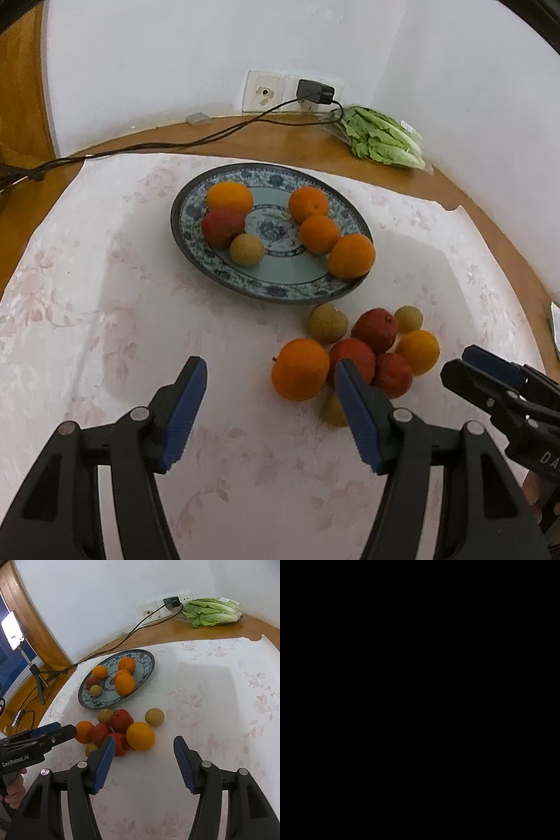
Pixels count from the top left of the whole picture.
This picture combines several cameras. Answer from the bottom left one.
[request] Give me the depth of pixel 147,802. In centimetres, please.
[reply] around 11.3 cm
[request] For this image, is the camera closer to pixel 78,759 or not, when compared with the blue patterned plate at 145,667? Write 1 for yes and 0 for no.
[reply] 1
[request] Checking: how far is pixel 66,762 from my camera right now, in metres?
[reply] around 0.185 m
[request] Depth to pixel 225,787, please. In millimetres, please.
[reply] around 56 mm
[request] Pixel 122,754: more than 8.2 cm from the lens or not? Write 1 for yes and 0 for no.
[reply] 1
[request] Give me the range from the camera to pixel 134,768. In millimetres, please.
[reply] around 146 mm
